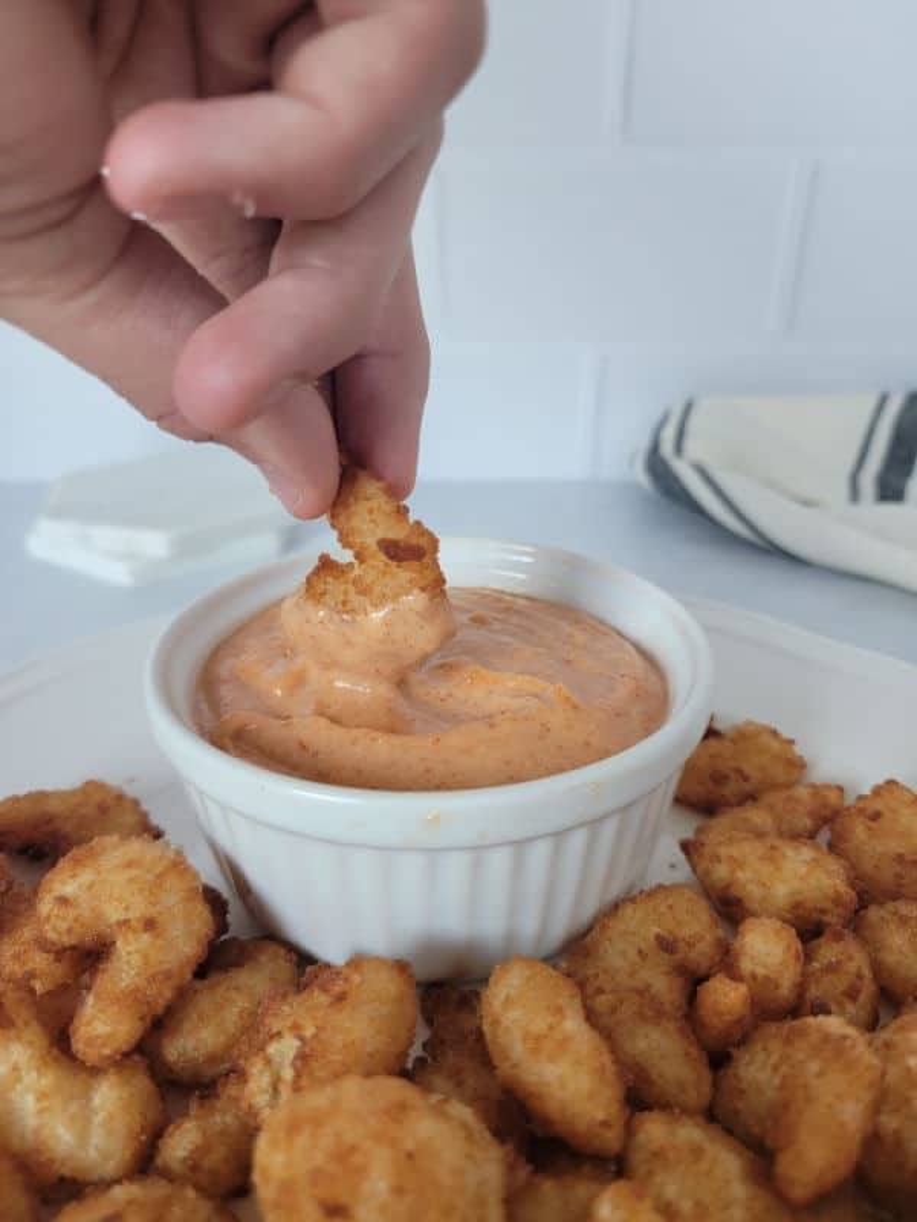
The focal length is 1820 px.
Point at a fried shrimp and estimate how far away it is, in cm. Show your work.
Pixel: (127, 931)
Opposite edges: (115, 1059), (130, 839)
Size in pixels = √((130 − 115)² + (1059 − 839)²) = 221 px
True size ≈ 3.3 cm
Distance = focal length × true size ÷ size in pixels = 1820 × 3.3 ÷ 221 = 27.2 cm
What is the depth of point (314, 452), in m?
0.293
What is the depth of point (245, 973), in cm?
28.1
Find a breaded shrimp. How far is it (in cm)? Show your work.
Pixel: (651, 990)
Opposite edges: (642, 892), (662, 1106)
Size in pixels = √((662 − 642)² + (1106 − 892)²) = 215 px
True size ≈ 3.3 cm
Distance = focal length × true size ÷ size in pixels = 1820 × 3.3 ÷ 215 = 27.9 cm
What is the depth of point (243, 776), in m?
0.279
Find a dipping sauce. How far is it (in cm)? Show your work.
Pixel: (430, 689)
Opposite edges: (200, 694), (664, 689)
Size in pixels = √((664 − 200)² + (694 − 689)²) = 464 px
True size ≈ 7.6 cm
Distance = focal length × true size ÷ size in pixels = 1820 × 7.6 ÷ 464 = 29.8 cm
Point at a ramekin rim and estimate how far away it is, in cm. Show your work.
Pixel: (428, 798)
Opposite edges: (149, 715), (708, 692)
Size in pixels = √((708 − 149)² + (715 − 692)²) = 559 px
True size ≈ 8.7 cm
Distance = focal length × true size ÷ size in pixels = 1820 × 8.7 ÷ 559 = 28.3 cm
